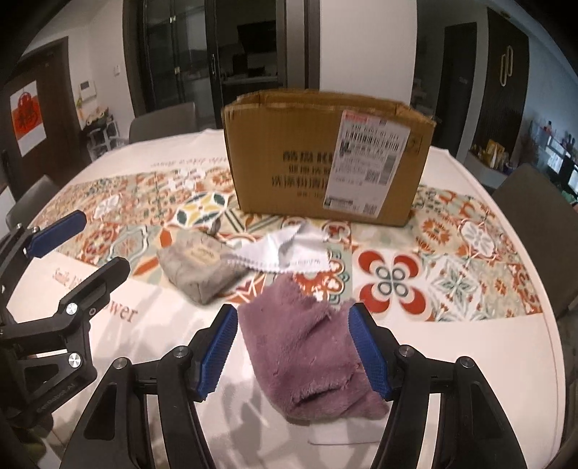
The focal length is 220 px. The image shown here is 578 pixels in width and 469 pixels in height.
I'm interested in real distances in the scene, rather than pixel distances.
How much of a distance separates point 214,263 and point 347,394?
0.173 m

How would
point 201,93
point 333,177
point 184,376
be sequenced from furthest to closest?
point 201,93, point 333,177, point 184,376

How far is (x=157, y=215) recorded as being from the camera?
314mm

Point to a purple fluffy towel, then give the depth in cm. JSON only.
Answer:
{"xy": [311, 350], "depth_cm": 16.1}

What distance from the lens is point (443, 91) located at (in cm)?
200.9

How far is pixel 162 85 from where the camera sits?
47.81 inches

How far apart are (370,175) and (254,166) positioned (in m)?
0.133

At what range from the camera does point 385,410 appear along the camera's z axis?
0.125m

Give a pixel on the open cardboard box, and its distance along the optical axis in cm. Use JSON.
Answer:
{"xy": [325, 159], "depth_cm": 22.5}

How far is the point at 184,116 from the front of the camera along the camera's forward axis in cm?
64.6

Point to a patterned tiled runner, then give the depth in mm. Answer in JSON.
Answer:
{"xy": [452, 260], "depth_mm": 238}

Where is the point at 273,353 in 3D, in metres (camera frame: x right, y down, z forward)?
(-0.015, 0.081, 0.160)

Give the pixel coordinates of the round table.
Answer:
(505,355)

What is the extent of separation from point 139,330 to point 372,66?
1.517m

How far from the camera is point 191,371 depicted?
2.61 inches

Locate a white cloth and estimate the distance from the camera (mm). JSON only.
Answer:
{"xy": [285, 253], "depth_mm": 249}

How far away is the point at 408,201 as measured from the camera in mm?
246

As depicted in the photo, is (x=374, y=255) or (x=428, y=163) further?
(x=428, y=163)

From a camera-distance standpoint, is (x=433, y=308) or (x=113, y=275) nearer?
(x=113, y=275)

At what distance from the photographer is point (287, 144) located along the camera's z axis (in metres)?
0.219

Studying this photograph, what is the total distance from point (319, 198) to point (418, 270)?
14.8cm

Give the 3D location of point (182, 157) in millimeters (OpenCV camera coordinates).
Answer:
(-281, -235, 488)
